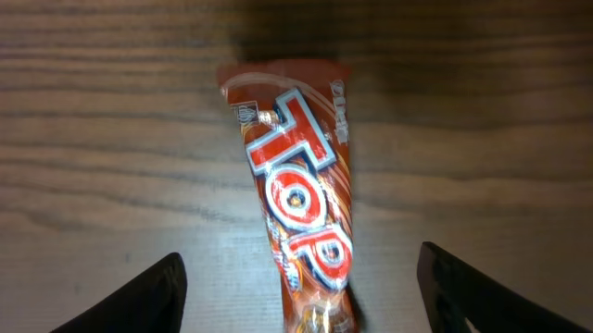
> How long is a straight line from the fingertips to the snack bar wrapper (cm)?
6.7 centimetres.
